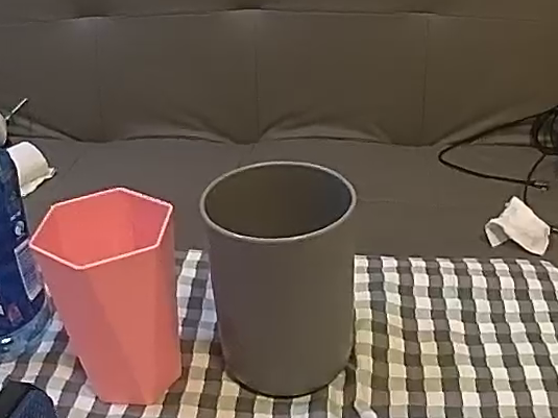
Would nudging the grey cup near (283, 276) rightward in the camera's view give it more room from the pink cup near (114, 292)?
yes
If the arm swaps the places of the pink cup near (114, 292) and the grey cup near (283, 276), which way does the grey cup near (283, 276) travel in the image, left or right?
left
